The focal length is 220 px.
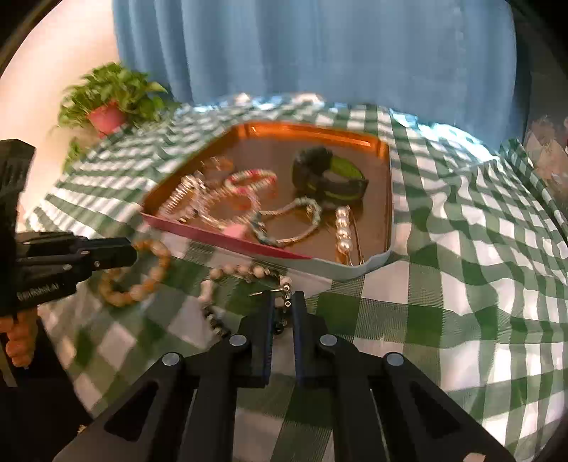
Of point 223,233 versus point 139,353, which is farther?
point 223,233

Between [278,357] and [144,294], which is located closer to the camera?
[278,357]

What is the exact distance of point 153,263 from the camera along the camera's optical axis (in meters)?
0.163

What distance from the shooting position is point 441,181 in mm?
217

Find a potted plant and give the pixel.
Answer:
(107,103)

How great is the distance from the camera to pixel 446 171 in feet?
0.782

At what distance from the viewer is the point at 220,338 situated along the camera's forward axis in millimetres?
120

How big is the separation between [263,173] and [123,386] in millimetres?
241

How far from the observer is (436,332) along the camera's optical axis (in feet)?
0.335

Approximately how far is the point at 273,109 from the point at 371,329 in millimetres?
502

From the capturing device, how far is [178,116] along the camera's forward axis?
53.9 cm

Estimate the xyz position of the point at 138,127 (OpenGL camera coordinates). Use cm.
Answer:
(-49.1, 38.6, -54.7)

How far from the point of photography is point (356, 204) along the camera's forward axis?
0.196 m

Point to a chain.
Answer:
(227,272)

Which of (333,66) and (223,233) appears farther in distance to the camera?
(333,66)

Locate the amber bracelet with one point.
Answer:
[153,274]

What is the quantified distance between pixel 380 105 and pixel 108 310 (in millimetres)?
566

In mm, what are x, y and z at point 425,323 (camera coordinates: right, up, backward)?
(88, -51, -108)

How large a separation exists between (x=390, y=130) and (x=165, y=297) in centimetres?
42.1

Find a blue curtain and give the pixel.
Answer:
[320,46]

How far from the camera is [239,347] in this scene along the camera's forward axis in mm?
73
